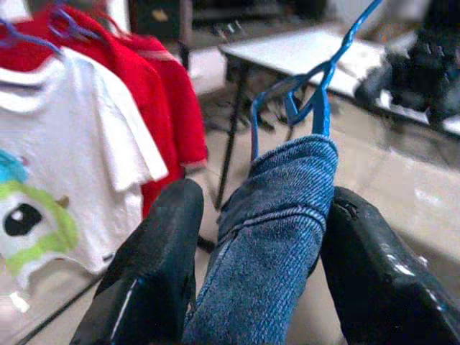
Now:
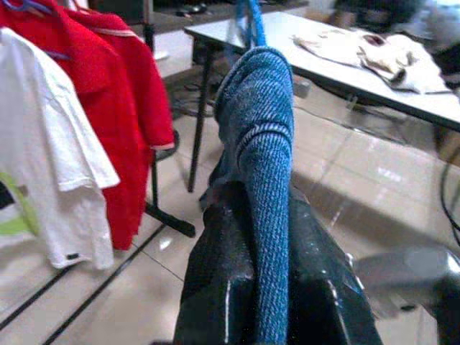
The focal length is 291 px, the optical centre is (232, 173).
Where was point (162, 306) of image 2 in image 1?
hidden
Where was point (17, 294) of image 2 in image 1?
[49, 302]
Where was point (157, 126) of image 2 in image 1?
[191, 145]
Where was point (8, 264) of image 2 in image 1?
[43, 272]
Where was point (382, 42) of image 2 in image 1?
hidden
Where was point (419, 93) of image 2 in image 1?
out of view
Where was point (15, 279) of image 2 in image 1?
[48, 288]
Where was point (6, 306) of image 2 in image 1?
[39, 314]
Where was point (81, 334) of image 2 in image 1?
out of view
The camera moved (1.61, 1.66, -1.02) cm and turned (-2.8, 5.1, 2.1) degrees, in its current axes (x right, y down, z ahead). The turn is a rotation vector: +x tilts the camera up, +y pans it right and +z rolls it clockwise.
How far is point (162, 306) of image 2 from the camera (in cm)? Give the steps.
In image 1: hidden, so can't triangulate
Estimated depth ≈ 90.8 cm
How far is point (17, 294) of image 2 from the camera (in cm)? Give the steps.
In image 1: (49, 302)
Lens distortion: small
With the camera's turn undone = (49, 302) rotated by (2.8, -5.1, -2.1) degrees = (20, 300)
Parallax in y = 300 - 294 = 6 px, too small to triangulate
Estimated depth ≈ 88.2 cm
